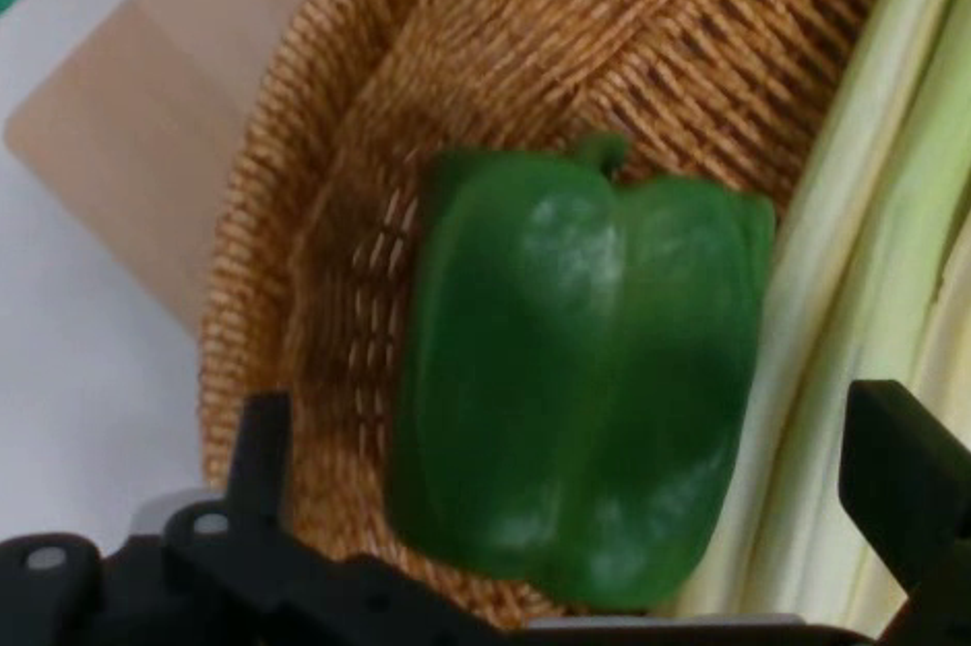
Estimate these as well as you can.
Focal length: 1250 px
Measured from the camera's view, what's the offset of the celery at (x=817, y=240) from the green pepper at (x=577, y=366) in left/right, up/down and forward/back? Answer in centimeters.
5.3 to the right / 2.2 up / 3.7 forward
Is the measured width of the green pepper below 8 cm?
yes
